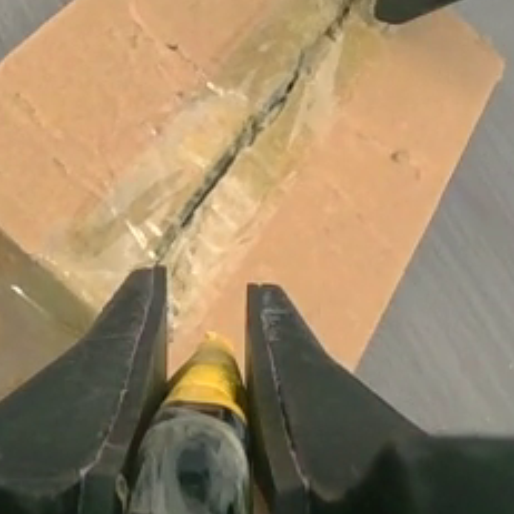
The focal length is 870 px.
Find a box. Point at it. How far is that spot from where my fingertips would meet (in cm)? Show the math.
Where the fingertips would meet: at (204, 304), depth ≈ 14.9 cm
Box: at (214, 121), depth ≈ 32.5 cm
Ahead = object depth - fingertip depth = 32.5 - 14.9 = 17.6 cm
Right of the fingertips ≈ 0.0 cm
Down from the fingertips ≈ -4.7 cm
Total distance = √(ahead² + right² + down²) = √(17.6² + 0.0² + (-4.7)²) = 18.2 cm
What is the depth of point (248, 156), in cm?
32.5
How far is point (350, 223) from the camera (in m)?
0.337
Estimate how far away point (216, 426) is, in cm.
9.0
